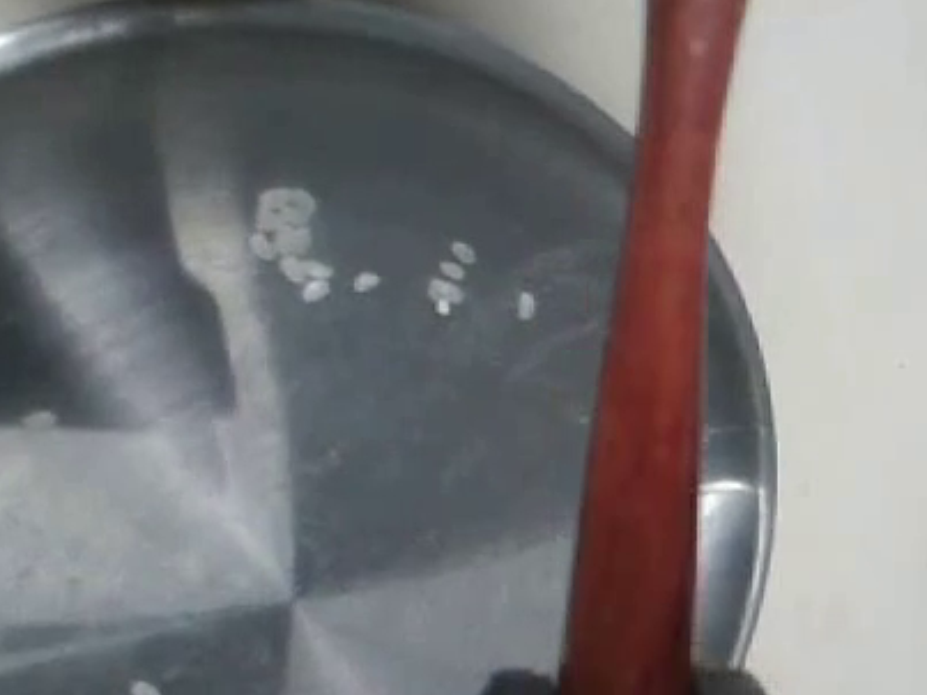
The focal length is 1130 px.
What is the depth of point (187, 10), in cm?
15.5
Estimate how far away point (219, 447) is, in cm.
19.0
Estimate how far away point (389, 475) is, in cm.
20.9
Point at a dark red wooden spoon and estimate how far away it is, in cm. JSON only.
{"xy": [626, 657], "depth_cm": 10.5}
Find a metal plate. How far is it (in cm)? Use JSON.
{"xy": [233, 530], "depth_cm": 19.5}
